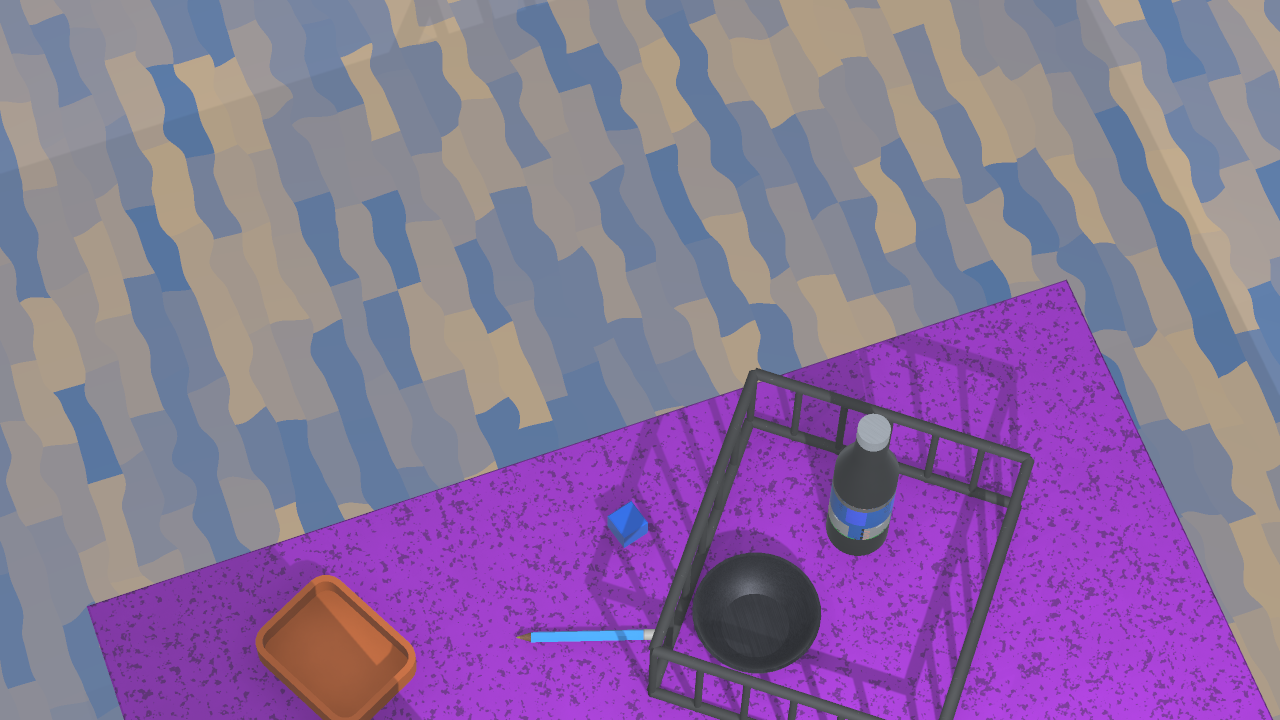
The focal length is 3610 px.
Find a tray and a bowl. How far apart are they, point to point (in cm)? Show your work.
Tray: pixel (336, 652), depth ~ 340.7 cm
Bowl: pixel (756, 612), depth ~ 342.9 cm
Offset in the image plane ~ 39.8 cm
Depth offset = 342.9 - 340.7 = 2.2 cm
Total distance = sqrt(offset in the image plane**2 + depth offset**2) = sqrt(39.8**2 + 2.2**2) = 39.9 cm
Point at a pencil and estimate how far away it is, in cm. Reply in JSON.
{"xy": [588, 635], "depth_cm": 341.1}
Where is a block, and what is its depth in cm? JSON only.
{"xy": [627, 524], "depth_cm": 344.0}
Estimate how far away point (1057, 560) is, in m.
3.460
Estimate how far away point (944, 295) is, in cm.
438.0
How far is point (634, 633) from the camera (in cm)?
341.2
